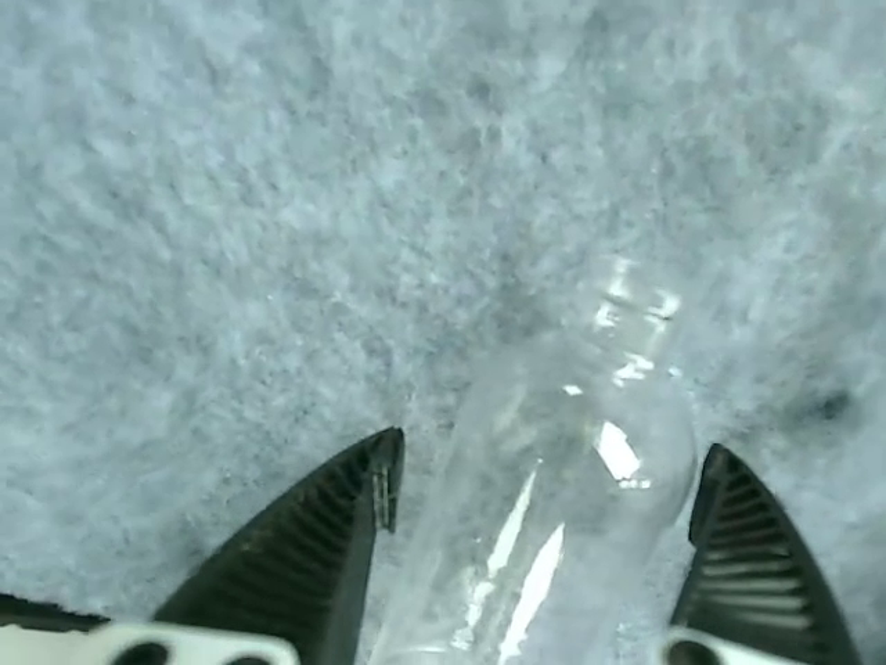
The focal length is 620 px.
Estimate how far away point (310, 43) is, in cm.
10.3
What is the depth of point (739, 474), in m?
0.113
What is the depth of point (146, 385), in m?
0.129
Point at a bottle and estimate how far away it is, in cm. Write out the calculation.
Pixel: (561, 485)
Opposite edges: (452, 444), (666, 528)
Apparent size = sqrt((666 - 452)^2 + (528 - 444)^2) = 230 px
Actual size: about 5.2 cm
Depth = focal length * actual size / apparent size = 620 * 5.2 / 230 = 14.0 cm
